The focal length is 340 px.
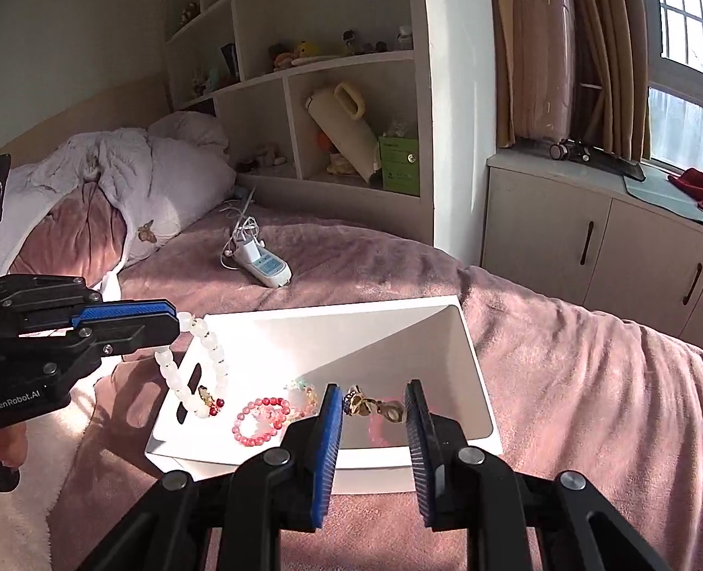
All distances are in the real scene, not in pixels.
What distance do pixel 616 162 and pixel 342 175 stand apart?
903mm

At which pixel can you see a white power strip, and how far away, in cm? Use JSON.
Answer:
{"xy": [266, 268], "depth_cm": 61.9}

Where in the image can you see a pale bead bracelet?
(304, 394)

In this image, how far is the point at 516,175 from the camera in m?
0.80

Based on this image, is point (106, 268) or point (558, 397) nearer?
point (558, 397)

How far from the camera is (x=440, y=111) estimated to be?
56.0 cm

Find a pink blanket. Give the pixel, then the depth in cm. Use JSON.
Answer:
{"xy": [595, 407], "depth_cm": 28.5}

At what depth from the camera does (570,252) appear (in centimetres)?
79.7

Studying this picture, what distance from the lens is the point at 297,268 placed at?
62.0 cm

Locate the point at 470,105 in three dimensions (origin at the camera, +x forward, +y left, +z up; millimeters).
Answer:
(659, -264, 418)

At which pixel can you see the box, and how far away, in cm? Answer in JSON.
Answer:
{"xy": [321, 336], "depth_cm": 36.9}

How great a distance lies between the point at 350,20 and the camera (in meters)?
0.63

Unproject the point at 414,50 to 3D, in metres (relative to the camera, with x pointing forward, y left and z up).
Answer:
(0.485, -0.102, 0.419)

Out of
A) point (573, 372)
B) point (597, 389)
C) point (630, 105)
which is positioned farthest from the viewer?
point (630, 105)

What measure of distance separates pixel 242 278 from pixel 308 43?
23.97 inches

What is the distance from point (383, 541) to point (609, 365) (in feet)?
1.10

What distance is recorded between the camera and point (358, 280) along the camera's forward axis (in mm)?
552

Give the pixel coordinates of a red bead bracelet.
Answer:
[261,421]

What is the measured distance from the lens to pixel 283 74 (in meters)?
0.69

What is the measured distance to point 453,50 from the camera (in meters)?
0.53

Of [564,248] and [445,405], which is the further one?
[564,248]

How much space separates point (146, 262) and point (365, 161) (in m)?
0.61
